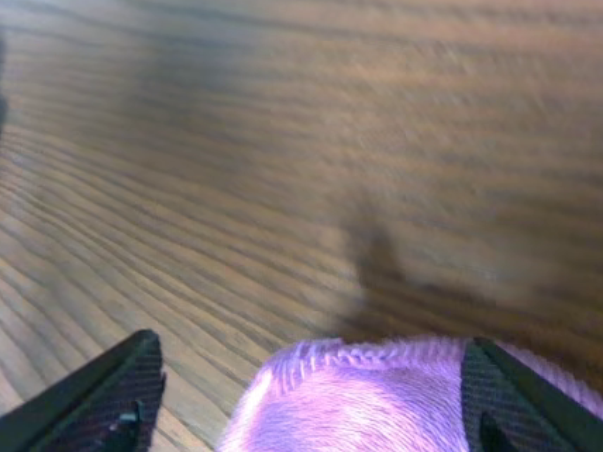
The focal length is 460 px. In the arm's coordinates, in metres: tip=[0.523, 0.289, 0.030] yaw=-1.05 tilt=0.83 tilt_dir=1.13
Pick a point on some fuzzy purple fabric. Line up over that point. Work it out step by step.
Fuzzy purple fabric: at (341, 400)
Spot straight below the gripper: (375, 356)
Error right in the picture ≈ -0.010 m
Error up in the picture ≈ -0.012 m
Picture right, in the arm's axes = (cos(yaw), sin(yaw)) = (cos(-1.05), sin(-1.05)) = (0.498, -0.867)
Picture up, in the arm's axes = (-sin(yaw), cos(yaw)) = (0.867, 0.498)
Move = error right × picture right + error up × picture up = -0.010 × (0.498, -0.867) + (-0.012) × (0.867, 0.498) = (-0.015, 0.003) m
Goal = tip + move = (0.523, 0.289) + (-0.015, 0.003) = (0.508, 0.292) m
Distance to move = √((-0.015)² + 0.003²) = 0.015 m
Lined up already (within 0.02 m)? 0.015 < 0.02, so yes
